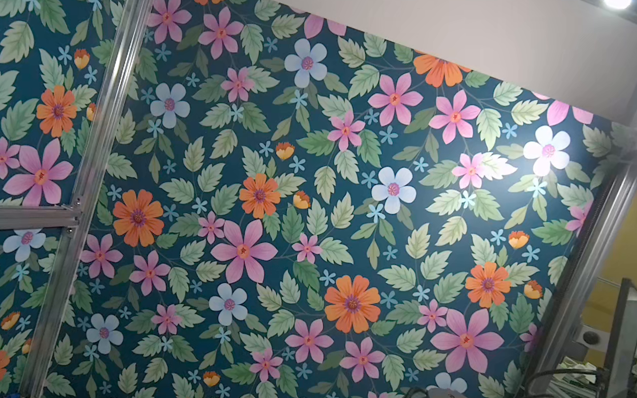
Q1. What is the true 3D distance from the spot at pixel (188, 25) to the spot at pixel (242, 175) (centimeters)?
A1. Just about 30.6 centimeters.

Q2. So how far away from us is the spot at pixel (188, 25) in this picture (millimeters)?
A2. About 728 millimeters from the camera.

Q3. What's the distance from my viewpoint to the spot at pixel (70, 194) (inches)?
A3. 27.3 inches or so.

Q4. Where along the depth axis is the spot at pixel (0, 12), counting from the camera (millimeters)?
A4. I'd estimate 477 millimeters.

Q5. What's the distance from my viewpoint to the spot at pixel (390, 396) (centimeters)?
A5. It's roughly 69.4 centimeters from the lens.

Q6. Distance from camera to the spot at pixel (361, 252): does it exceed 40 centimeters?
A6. yes

